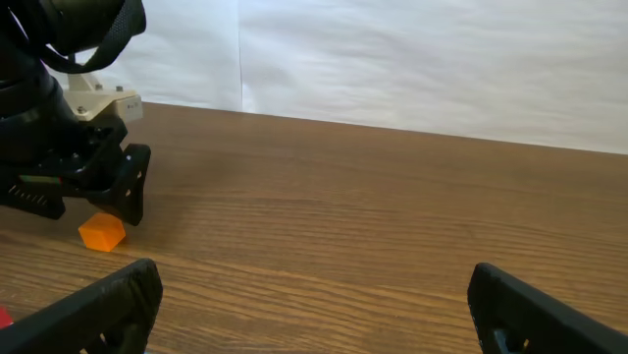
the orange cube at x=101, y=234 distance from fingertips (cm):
29.7
